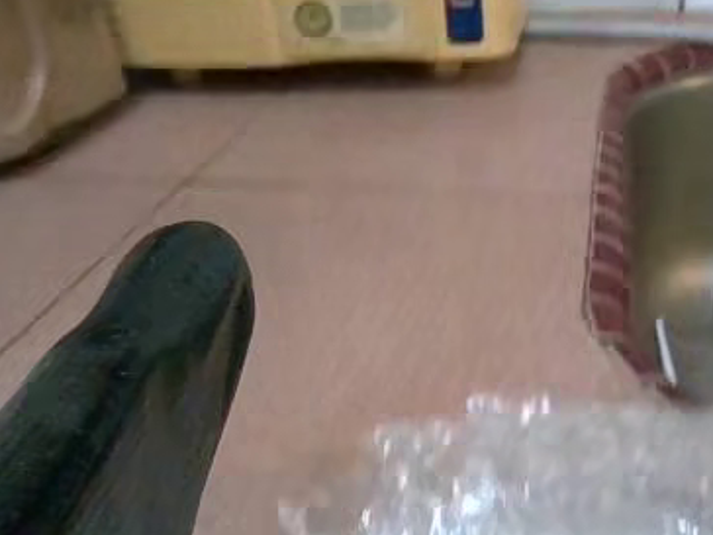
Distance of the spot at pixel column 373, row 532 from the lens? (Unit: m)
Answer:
That's 0.143 metres.
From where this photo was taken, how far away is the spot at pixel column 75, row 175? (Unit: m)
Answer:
Roughly 0.381 metres.
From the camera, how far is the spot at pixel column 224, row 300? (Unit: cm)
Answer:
About 9.2 centimetres from the camera.
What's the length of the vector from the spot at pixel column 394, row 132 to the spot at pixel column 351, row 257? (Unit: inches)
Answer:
About 4.4 inches apart.
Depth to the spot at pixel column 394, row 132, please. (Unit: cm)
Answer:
38.0 centimetres, roughly.
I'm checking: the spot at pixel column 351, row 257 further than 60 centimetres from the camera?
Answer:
no
